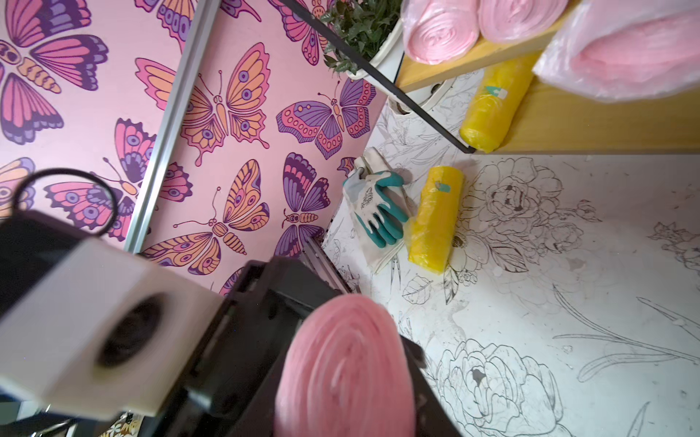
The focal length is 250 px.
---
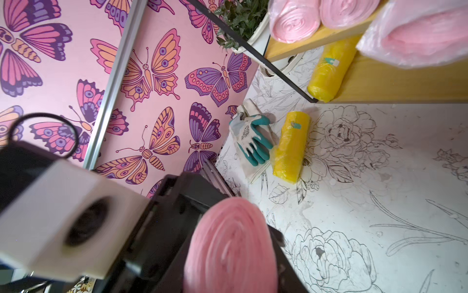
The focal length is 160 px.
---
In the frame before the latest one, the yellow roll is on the right.
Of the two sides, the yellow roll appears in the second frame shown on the right.
